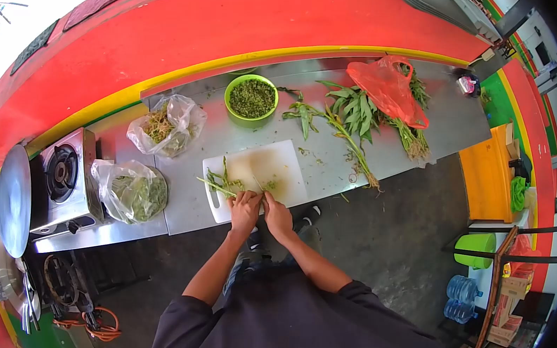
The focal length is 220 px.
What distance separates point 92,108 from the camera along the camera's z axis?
1.888ft

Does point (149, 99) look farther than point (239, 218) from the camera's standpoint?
Yes

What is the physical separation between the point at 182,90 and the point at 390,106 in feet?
2.52

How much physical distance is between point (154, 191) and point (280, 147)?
1.437 ft

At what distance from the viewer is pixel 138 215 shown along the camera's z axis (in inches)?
23.34

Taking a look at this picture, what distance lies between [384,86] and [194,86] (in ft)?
2.38

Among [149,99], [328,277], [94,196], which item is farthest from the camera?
[149,99]

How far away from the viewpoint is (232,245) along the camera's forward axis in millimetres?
529

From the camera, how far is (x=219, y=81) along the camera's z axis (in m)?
0.73

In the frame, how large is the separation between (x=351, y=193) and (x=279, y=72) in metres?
1.08

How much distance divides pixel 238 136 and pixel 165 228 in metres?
0.40

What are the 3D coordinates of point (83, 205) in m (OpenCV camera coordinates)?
(-0.643, 0.105, 0.491)

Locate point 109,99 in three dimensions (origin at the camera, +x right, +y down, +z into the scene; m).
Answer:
(-0.614, -0.284, 0.577)

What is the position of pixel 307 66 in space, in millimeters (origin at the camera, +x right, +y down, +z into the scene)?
(129, -438, 797)

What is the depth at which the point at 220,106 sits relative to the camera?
2.383 ft

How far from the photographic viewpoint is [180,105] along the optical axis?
0.63 m

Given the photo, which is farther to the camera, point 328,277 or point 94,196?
point 94,196

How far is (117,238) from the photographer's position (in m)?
0.58

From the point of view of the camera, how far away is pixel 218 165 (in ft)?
2.22

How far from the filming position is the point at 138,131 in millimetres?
580

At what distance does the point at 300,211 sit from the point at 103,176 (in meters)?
1.24

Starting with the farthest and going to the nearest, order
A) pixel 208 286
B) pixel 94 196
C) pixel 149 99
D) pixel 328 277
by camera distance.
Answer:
pixel 149 99, pixel 94 196, pixel 328 277, pixel 208 286

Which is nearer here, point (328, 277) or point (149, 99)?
point (328, 277)
